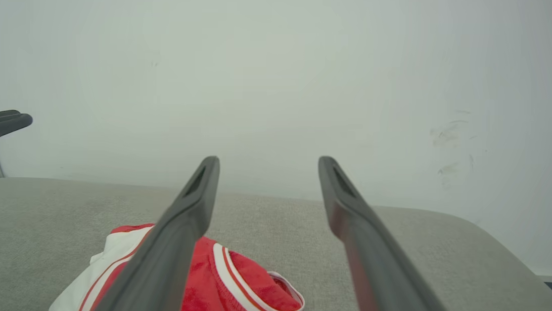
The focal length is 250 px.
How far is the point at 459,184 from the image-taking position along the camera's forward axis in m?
0.640

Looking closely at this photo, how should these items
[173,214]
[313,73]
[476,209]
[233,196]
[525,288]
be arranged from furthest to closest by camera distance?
[476,209] > [313,73] > [233,196] > [525,288] > [173,214]

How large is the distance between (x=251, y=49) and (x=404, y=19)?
0.347 m

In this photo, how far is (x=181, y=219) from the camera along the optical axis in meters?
0.078

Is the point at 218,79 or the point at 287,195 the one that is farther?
the point at 287,195

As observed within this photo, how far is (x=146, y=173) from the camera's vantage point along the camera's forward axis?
0.713 metres

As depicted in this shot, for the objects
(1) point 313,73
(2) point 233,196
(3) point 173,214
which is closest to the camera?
(3) point 173,214

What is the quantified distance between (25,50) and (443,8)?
1080 millimetres

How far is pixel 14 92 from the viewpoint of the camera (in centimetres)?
67.4

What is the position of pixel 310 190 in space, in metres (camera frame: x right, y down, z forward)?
(0.095, 0.096, 0.682)

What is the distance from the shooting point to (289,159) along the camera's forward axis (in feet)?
2.165

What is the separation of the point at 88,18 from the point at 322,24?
0.596m

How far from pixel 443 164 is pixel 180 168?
69.9 centimetres

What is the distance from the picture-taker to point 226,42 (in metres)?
0.583

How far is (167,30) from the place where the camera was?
1.924 feet

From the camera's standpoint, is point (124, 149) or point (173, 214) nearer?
point (173, 214)

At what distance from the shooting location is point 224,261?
254 mm

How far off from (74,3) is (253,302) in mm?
809

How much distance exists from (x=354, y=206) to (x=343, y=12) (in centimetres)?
58.7

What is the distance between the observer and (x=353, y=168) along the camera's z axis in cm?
65.1

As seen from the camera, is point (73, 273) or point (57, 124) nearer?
point (73, 273)

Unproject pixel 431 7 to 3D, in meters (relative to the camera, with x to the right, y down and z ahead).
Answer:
(0.338, -0.319, 0.526)

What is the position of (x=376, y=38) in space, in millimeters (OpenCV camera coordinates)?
(228, -264, 555)
